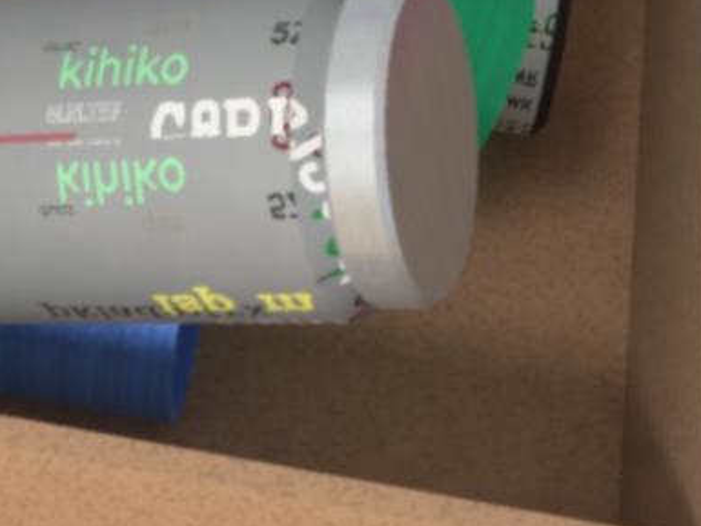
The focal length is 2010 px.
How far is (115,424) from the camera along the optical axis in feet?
1.996

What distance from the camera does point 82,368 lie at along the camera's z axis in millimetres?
568

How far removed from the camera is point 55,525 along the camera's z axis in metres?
0.466

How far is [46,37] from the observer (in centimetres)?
47.1

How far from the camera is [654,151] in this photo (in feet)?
2.212

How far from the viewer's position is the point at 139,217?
45.8 cm

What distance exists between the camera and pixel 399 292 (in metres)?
0.460

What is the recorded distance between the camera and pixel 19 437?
1.478 feet
